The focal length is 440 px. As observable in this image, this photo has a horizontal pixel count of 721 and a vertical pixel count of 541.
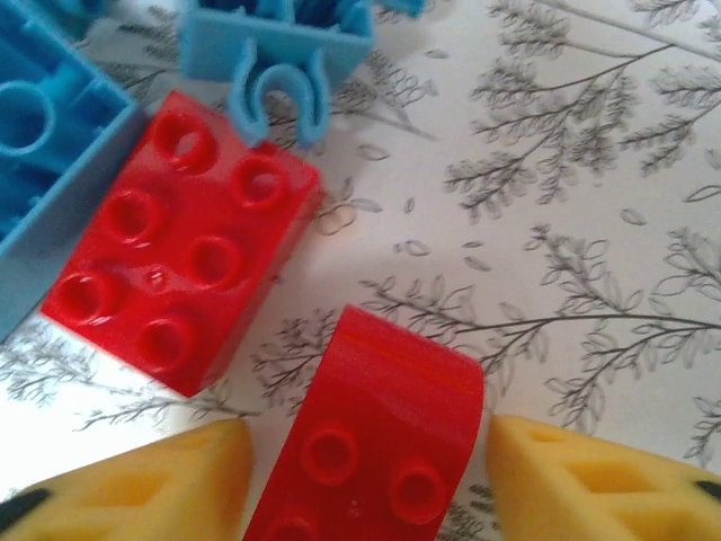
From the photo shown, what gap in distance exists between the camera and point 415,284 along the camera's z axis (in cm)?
9.8

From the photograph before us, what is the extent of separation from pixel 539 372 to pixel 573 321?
14 millimetres

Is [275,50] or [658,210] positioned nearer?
[275,50]

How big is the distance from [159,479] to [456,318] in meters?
0.065

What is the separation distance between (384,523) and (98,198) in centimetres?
7.9

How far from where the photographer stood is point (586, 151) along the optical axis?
100mm

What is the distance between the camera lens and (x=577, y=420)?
0.098m

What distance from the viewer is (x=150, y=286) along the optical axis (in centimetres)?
7.8

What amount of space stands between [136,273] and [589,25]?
0.112m

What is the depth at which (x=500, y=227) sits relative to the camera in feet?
0.326

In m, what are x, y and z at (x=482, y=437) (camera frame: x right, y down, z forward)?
(0.026, 0.036, 0.095)

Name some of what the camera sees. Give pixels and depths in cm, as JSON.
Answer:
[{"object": "light blue brick", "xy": [45, 135], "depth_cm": 7.5}, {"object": "red six-stud brick", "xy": [180, 271], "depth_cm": 7.8}, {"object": "red arched brick", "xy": [383, 428], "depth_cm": 7.7}]

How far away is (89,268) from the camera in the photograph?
0.252 feet

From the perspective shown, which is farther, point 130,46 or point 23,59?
point 130,46

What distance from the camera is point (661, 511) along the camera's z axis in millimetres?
58

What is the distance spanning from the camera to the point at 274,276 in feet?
0.299

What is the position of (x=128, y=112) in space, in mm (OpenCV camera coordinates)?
(-40, -27, 74)
